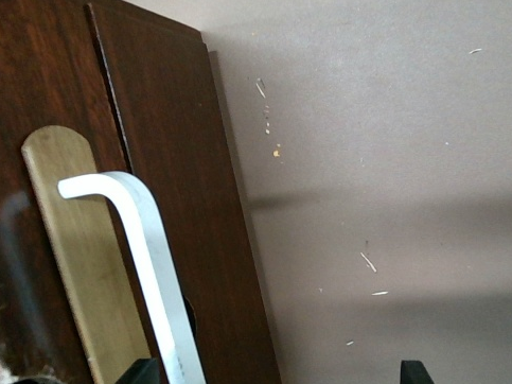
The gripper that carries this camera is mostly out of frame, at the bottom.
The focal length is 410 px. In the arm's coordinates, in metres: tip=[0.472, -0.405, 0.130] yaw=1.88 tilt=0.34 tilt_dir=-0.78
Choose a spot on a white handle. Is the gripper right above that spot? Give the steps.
White handle: pixel (127, 193)
Spot straight below the gripper: (350, 255)
Error right in the image ≈ -0.052 m
Error up in the image ≈ 0.072 m
Image right, in the arm's axes = (cos(yaw), sin(yaw)) = (cos(1.88), sin(1.88)) = (-0.304, 0.953)
Image up, in the arm's axes = (-sin(yaw), cos(yaw)) = (-0.953, -0.304)
Move = error right × image right + error up × image up = -0.052 × (-0.304, 0.953) + 0.072 × (-0.953, -0.304) = (-0.053, -0.071) m
Goal = tip + move = (0.472, -0.405) + (-0.053, -0.071) = (0.419, -0.476) m
Distance to move = √((-0.053)² + (-0.071)²) = 0.089 m
Lined up (within 0.02 m)? 0.089 ≥ 0.02, so no
